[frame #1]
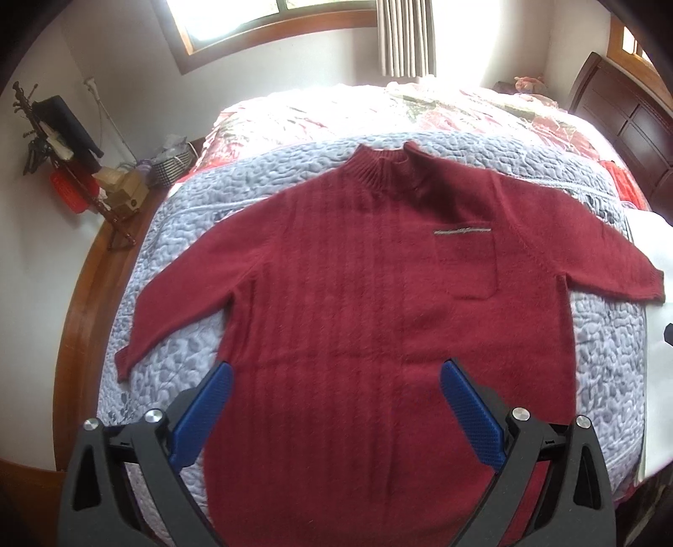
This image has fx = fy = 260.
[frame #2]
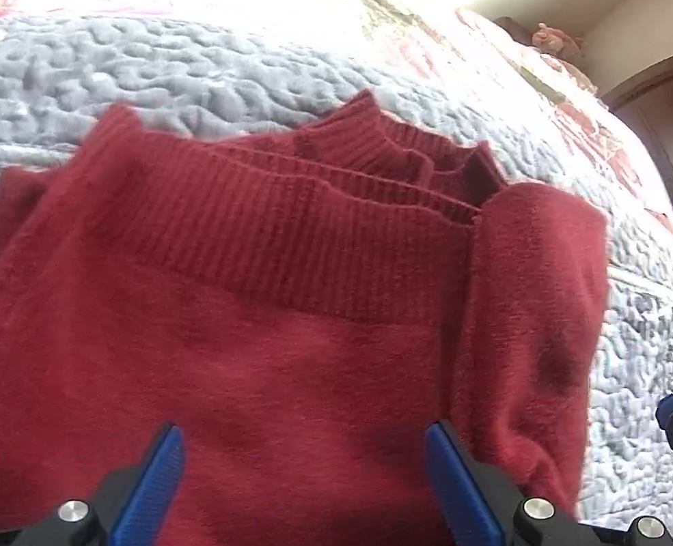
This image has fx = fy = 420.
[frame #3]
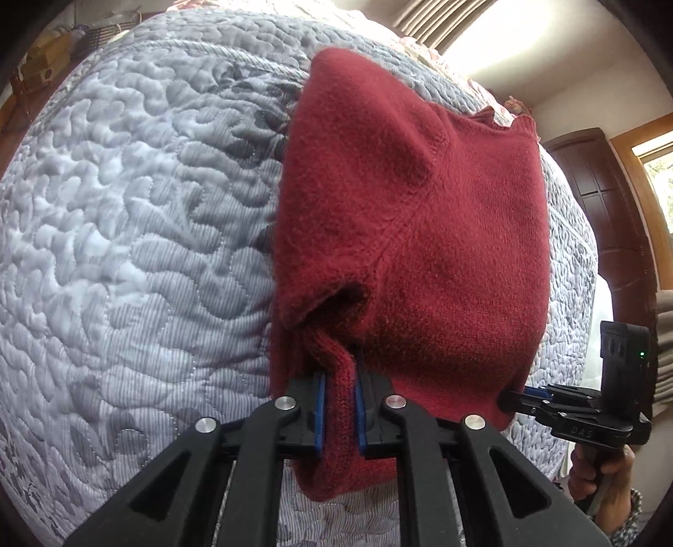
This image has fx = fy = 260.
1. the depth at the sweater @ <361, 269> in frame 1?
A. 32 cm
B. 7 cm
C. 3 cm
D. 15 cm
A. 32 cm
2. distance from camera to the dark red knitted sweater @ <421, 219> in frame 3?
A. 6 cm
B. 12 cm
B. 12 cm
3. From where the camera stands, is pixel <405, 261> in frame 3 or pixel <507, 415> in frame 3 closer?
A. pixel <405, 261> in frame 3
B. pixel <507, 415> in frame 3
A. pixel <405, 261> in frame 3
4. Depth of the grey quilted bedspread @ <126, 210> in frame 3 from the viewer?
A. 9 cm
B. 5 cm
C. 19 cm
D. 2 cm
A. 9 cm
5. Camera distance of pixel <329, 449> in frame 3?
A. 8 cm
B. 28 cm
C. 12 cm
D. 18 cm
A. 8 cm
